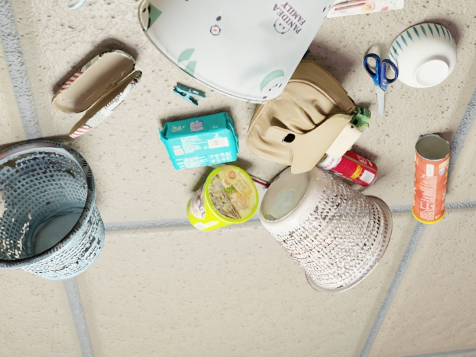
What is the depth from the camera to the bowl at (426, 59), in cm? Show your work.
Edges: (388, 55), (456, 55)
Actual span across the view: about 11.6 cm
Span in pixels = 456 - 388 = 68 px
Focal length: about 610 px
Depth = focal length * actual span / span in pixels = 610 * 11.6 / 68 = 104.1 cm
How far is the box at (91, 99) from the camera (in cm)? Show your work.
Edges: (68, 135), (142, 72)
Actual span across the view: about 15.1 cm
Span in pixels = sqrt((142 - 68)^2 + (135 - 72)^2) = 97 px
Depth = focal length * actual span / span in pixels = 610 * 15.1 / 97 = 95.0 cm
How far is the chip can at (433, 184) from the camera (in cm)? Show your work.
Edges: (433, 133), (429, 223)
Actual span across the view: about 18.7 cm
Span in pixels = sqrt((433 - 429)^2 + (223 - 133)^2) = 90 px
Depth = focal length * actual span / span in pixels = 610 * 18.7 / 90 = 126.7 cm
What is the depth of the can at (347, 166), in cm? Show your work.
Edges: (325, 155), (376, 177)
Actual span across the view: about 10.8 cm
Span in pixels = sqrt((376 - 325)^2 + (177 - 155)^2) = 56 px
Depth = focal length * actual span / span in pixels = 610 * 10.8 / 56 = 117.6 cm
